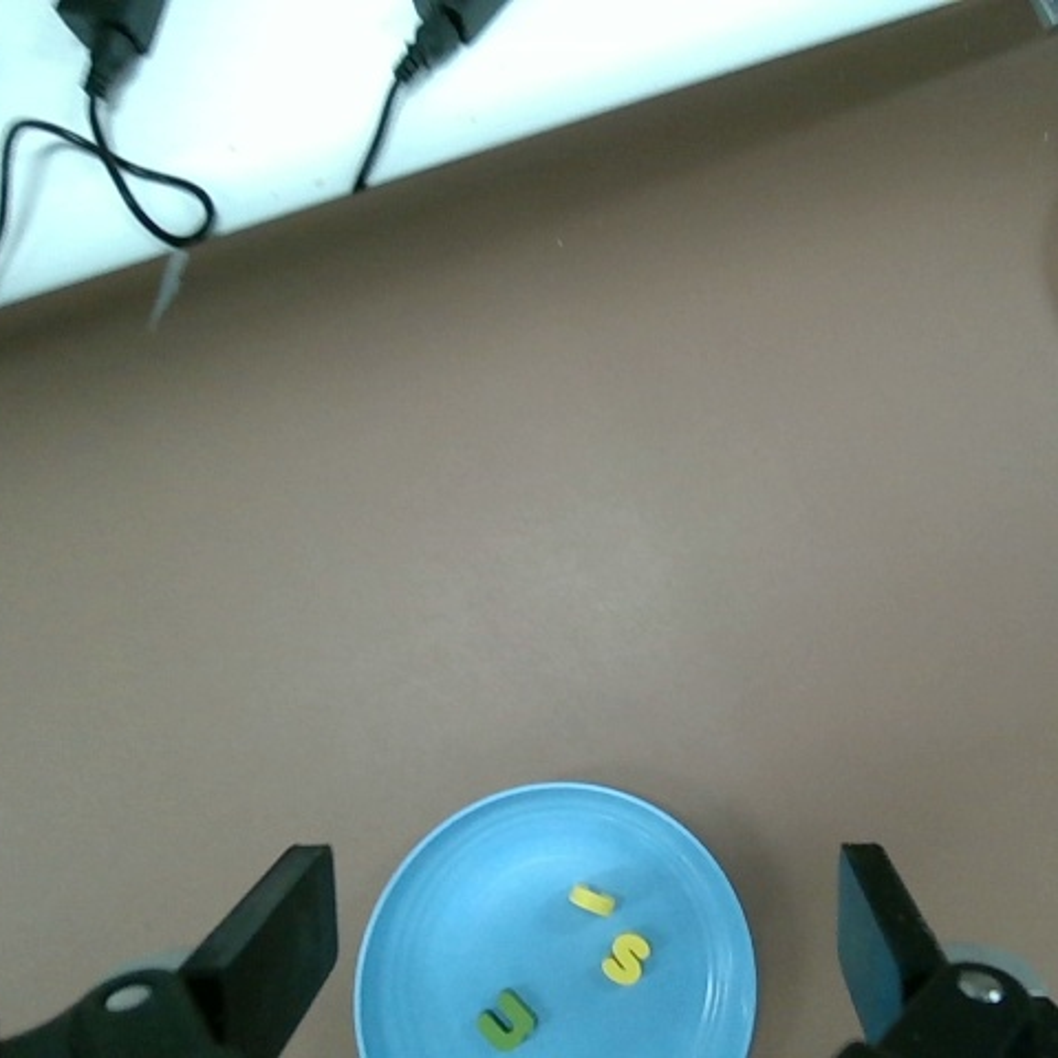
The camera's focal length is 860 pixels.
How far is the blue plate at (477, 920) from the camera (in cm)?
43.1
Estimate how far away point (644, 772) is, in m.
0.47
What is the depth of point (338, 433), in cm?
49.7
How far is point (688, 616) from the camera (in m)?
0.48
